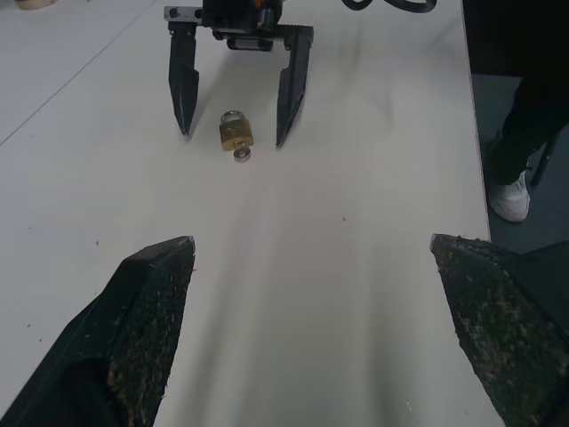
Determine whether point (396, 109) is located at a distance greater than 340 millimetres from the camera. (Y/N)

N

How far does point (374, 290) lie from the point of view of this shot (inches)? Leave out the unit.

7.1

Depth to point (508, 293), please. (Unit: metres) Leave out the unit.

0.068

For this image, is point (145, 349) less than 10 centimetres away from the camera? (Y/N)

Y

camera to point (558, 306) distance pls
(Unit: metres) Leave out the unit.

0.061

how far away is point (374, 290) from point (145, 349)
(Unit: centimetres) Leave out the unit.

13.4

